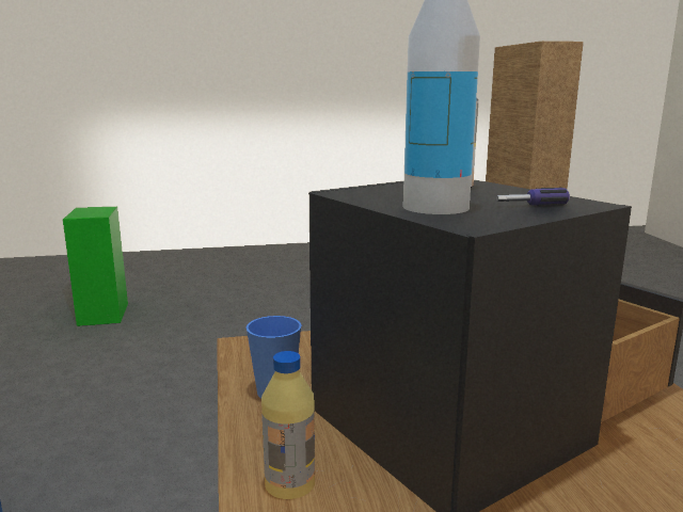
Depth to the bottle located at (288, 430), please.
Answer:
The bottle located at (288, 430) sits about 65 cm away.
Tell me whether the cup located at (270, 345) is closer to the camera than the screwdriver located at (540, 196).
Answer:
no
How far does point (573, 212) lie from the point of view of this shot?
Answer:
Roughly 65 cm.
